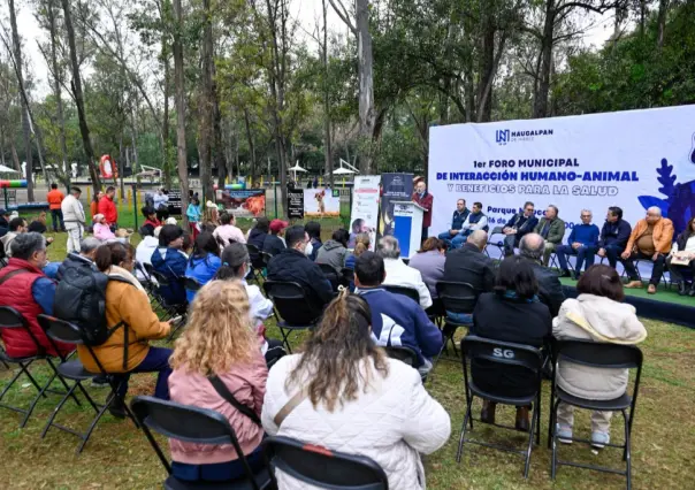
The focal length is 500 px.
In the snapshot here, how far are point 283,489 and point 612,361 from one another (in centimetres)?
209

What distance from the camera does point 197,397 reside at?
6.90 feet

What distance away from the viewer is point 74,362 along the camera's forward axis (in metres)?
3.78

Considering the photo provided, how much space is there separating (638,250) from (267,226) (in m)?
5.71

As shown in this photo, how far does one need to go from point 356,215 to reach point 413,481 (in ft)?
29.5

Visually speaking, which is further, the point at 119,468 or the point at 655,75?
the point at 655,75

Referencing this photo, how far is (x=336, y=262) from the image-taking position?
19.6ft

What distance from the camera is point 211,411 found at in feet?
6.33

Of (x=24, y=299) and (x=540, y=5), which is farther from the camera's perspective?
(x=540, y=5)

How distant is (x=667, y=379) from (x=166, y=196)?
662 inches

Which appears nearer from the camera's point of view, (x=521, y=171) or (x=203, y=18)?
(x=521, y=171)

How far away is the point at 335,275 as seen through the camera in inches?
228

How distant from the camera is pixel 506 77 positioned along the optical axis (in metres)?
29.3

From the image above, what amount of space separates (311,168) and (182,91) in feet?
165

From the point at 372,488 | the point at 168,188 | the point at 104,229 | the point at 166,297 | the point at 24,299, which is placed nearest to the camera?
the point at 372,488

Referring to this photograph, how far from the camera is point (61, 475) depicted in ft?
10.6

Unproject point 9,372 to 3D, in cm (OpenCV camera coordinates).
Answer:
(-336, 127, 495)

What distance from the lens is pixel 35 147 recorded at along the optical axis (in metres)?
59.0

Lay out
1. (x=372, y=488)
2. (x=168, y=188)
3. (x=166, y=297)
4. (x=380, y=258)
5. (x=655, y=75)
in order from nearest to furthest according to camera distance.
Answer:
(x=372, y=488) → (x=380, y=258) → (x=166, y=297) → (x=655, y=75) → (x=168, y=188)

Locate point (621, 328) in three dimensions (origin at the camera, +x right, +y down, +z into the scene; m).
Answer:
(1.64, 0.50, 2.97)

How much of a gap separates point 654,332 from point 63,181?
2327cm

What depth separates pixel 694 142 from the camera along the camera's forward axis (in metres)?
7.31

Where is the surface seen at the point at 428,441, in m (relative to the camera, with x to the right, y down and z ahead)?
(0.29, 0.71, 1.79)
